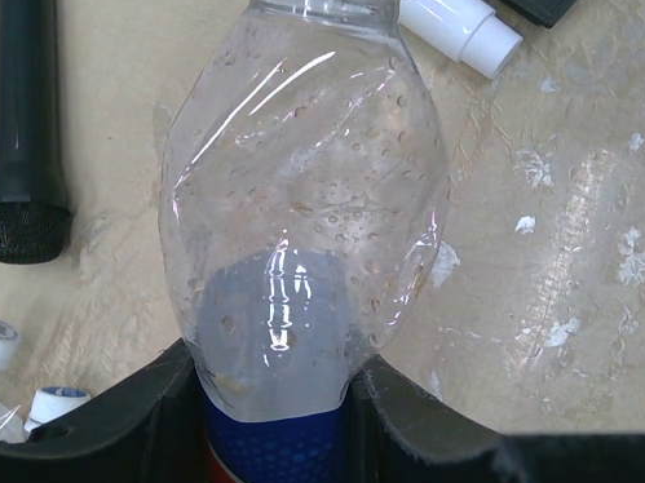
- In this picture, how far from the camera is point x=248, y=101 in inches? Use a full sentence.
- Along the camera's viewing axis, point x=248, y=101 is 3.2 inches out.
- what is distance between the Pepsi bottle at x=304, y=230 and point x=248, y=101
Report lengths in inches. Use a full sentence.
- In the real scene, the Pepsi bottle at x=304, y=230 and point x=248, y=101 are separated by 0.9 inches, point to point.
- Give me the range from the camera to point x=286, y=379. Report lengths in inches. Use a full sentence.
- In this image, the depth of point x=286, y=379 is roughly 3.6 inches.
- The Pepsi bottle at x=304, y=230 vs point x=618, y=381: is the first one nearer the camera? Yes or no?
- yes
